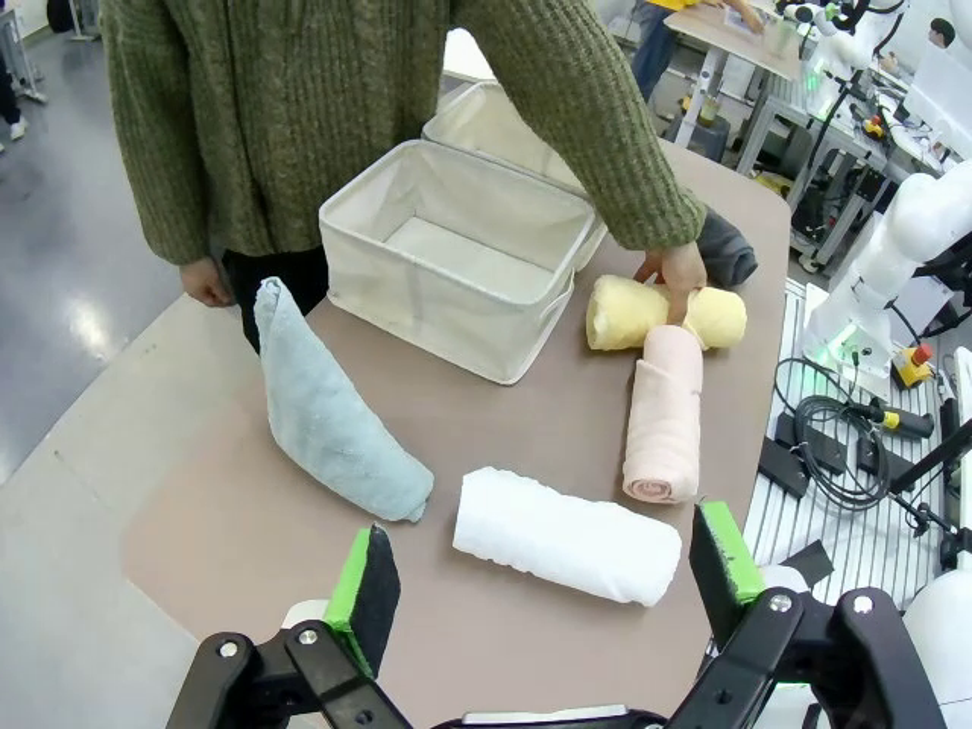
Q: Ignore everything else; how wide is the white towel at (596, 547)? Measure in cm. Number only.
A: 8.1
Q: How much distance separates the camera from the pale pink roll at (665, 398)? Measure in cm. Number only.
A: 57.8
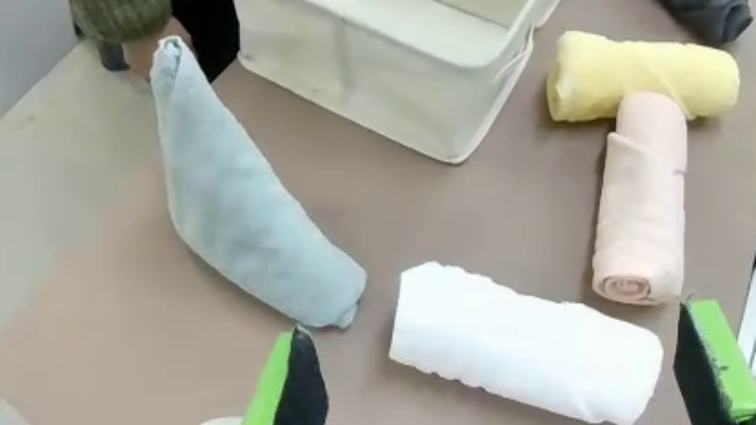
Q: Ignore everything else; how wide is the white roll at (562, 358)? Measure in cm. Number only.
A: 8.1
Q: How much distance separates the camera from the white roll at (562, 358)? Measure in cm. Number only.
A: 47.5
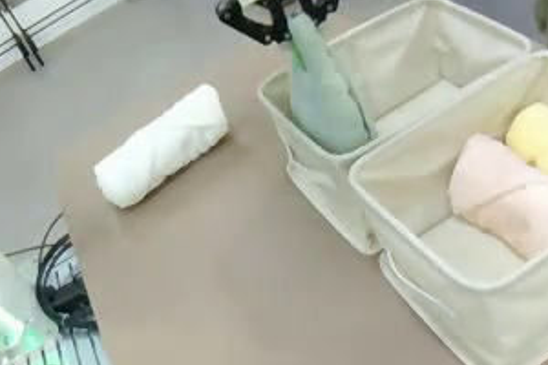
Q: How much distance separates the camera from the white roll at (190, 128)? Measure in cm. Number only.
A: 94.8
